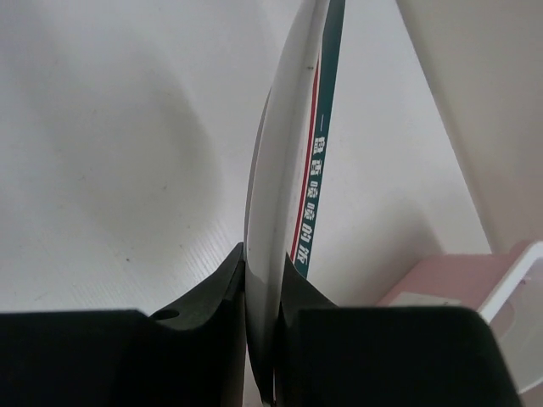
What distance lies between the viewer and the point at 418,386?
29 millimetres

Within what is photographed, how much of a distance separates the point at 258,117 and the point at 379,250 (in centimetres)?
23.4

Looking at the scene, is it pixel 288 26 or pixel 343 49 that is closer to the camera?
pixel 288 26

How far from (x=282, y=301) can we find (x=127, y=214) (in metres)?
0.258

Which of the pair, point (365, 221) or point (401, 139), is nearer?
point (365, 221)

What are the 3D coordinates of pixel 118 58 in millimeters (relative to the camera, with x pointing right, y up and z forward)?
(-141, 135, 303)

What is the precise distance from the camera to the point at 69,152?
283 millimetres

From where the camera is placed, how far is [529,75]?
41.0cm

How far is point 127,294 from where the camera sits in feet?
0.983

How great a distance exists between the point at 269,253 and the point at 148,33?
0.307 metres

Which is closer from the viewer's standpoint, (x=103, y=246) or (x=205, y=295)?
(x=205, y=295)

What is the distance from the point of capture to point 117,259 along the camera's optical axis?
0.297 metres

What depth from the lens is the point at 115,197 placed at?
29.8cm

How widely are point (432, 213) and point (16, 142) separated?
0.502m

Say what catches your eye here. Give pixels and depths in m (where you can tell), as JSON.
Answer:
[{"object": "rack", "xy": [475, 288], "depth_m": 0.338}, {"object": "green-banded plate", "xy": [293, 170]}]

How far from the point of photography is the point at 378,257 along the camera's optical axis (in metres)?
0.442

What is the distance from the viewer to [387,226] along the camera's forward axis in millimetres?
450

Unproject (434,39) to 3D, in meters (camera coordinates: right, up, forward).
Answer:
(0.231, 0.238, 0.475)
